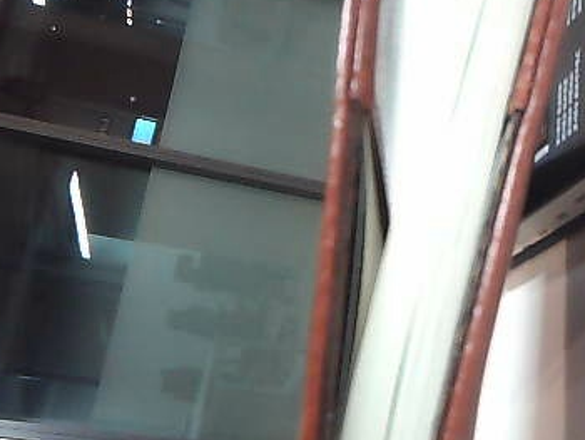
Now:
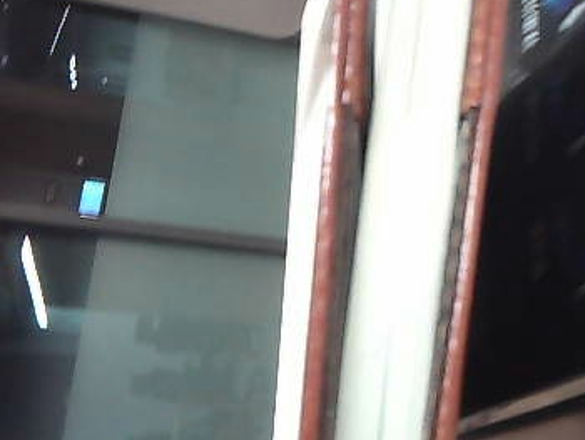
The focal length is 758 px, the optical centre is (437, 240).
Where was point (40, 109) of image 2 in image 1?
[98, 45]
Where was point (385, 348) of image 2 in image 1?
moved
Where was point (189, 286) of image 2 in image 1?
[229, 229]
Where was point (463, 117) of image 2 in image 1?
moved
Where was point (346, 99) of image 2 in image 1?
moved
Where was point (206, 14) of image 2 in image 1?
out of view
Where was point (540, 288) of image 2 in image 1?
out of view
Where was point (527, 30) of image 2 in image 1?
out of view
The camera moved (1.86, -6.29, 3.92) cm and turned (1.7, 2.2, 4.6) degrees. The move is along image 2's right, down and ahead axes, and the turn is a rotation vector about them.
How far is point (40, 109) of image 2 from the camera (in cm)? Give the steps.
Match in image 1: (98, 45)
Lens distortion: small
Corrected for the turn = (98, 45) rotated by (-1.7, -2.2, -4.6) degrees = (51, 95)
Parallax in y = 95 - 109 = -14 px
Pixels from centre = 95 - 240 = -145 px
Depth = (focal length * move down - pixels from centre * move ahead) / parallax = (758 * (-6.29) - (-145) * 3.92) / (-14) = (-4767.82 - (-568.4)) / (-14) = -4199.42 / (-14) = 300.0 cm
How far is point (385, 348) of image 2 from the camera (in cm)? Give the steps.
Match in image 1: it moved, so can't triangulate
Estimated depth ~ 8.7 cm
